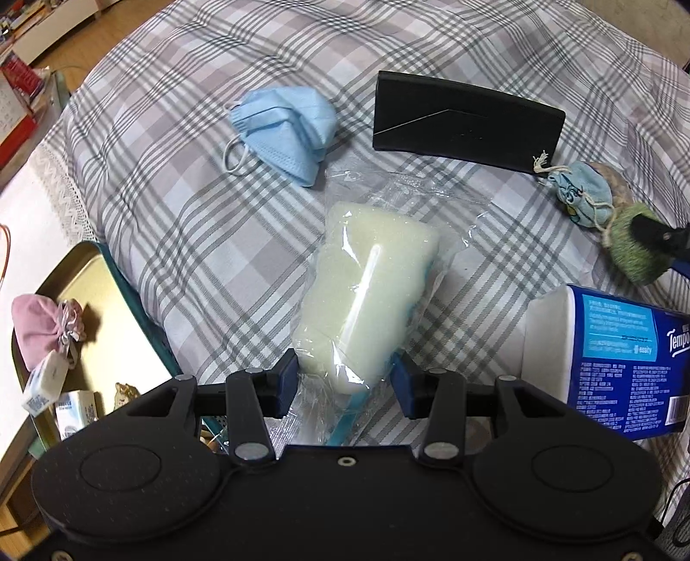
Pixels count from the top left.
- How far do you reckon the plaid bedcover seen at 180,180 is from the gold tray seen at 98,310?
- 176 mm
- In three-dimensional space, how far apart are the black case seen at 466,121 and the blue face mask seen at 284,132?
- 136 mm
- Not the pixel distance, the real one: how far is the spot at pixel 621,305 from the blue tissue pack seen at 616,353?
- 30 mm
- Identify whichever of the blue tissue pack seen at 616,353 and the blue drawstring pouch seen at 582,191 lies farther from the camera.
- the blue drawstring pouch
- Can you tell how far the blue face mask seen at 284,132 is from the camera?
- 193 mm
- Next: depth of the gold tray seen at 98,310 minus depth of the plaid bedcover seen at 180,180.
- 44 mm
- For this image, is the camera closer to the black case seen at 466,121 or not, when compared with the spot at pixel 472,36?
- yes
